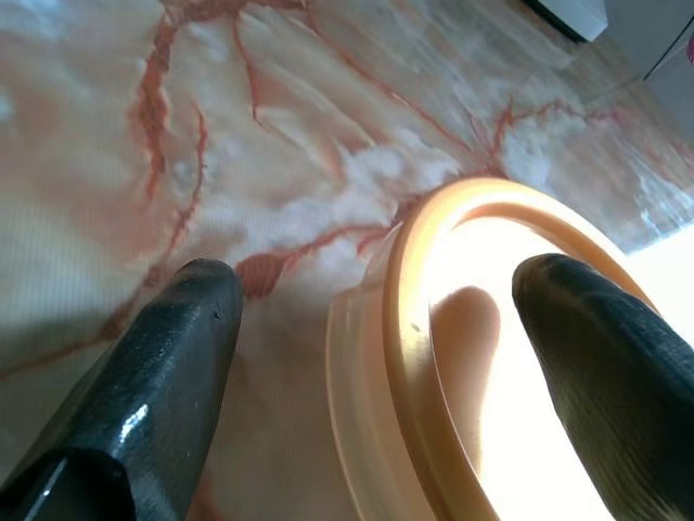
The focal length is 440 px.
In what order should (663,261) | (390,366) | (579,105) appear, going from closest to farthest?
(390,366) → (663,261) → (579,105)

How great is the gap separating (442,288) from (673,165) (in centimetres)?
55.3

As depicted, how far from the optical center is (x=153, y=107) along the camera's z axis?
0.162 metres

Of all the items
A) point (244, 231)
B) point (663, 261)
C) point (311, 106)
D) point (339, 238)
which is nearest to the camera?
point (244, 231)

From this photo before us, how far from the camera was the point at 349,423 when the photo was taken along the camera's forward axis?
92 millimetres

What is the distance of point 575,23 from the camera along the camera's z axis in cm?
54.8

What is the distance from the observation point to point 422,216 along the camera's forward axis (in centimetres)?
11.2

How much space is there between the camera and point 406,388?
0.265 ft

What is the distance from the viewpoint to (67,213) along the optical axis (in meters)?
0.127

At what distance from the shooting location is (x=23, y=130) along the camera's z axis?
13.2 centimetres

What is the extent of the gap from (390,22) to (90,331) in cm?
28.6

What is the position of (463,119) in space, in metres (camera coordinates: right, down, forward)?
(0.073, -0.093, 0.289)

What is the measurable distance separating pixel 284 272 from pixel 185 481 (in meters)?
0.093

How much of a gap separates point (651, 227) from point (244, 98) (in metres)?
0.352

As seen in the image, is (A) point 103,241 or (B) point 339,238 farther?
(B) point 339,238

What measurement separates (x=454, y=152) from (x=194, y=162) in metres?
0.159

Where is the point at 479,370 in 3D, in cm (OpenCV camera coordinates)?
(3.1, 2.7, 10.9)

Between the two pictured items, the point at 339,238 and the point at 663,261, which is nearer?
the point at 339,238

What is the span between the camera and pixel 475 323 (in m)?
0.114

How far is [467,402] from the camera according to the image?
104 millimetres

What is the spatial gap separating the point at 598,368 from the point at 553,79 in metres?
0.451

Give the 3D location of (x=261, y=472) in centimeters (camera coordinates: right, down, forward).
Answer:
(-2.4, 5.7, 11.6)

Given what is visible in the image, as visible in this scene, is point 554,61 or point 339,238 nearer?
point 339,238
